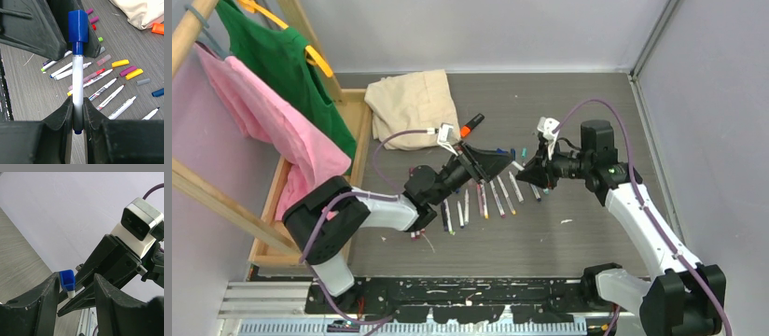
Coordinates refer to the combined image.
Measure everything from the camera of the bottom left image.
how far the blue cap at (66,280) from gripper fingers It measures 0.032 meters.
